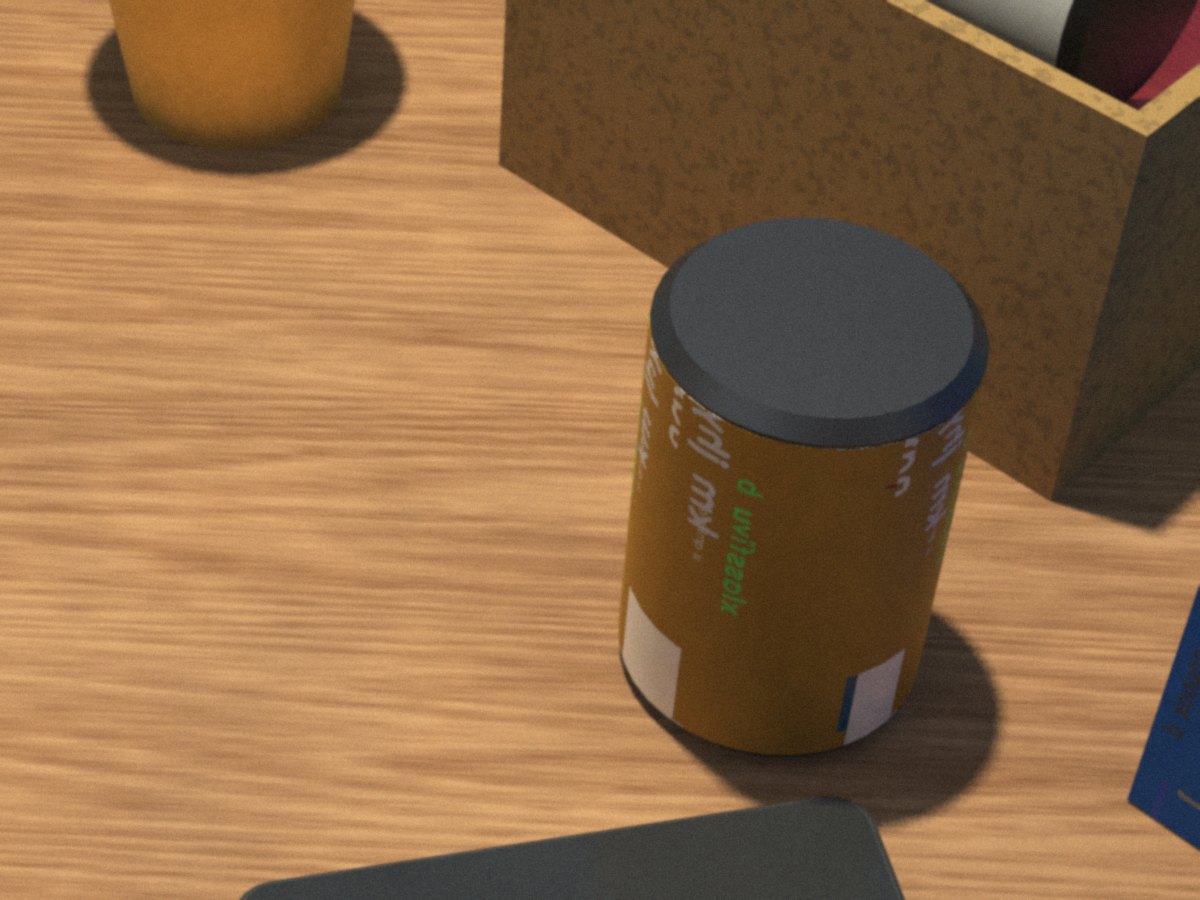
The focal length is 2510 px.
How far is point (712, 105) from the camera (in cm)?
67.4
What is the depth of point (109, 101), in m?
0.762
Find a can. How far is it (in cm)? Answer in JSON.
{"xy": [795, 481], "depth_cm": 52.7}
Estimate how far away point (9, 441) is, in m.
0.655
